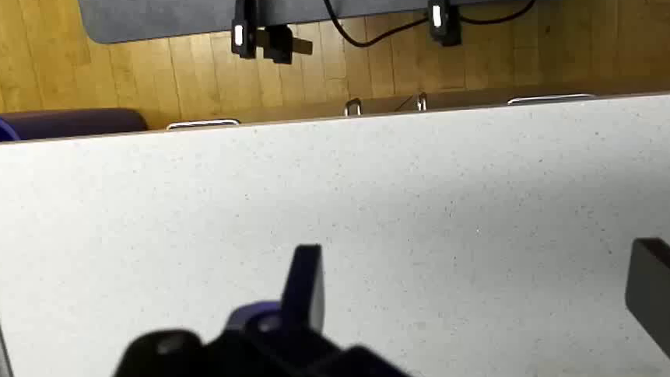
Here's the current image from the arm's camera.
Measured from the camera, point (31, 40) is 181 centimeters away.
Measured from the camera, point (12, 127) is 111 centimeters away.
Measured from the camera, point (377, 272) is 60 centimeters away.
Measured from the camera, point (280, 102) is 165 centimeters away.
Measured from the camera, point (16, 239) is 69 centimeters away.
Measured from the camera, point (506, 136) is 54 centimeters away.
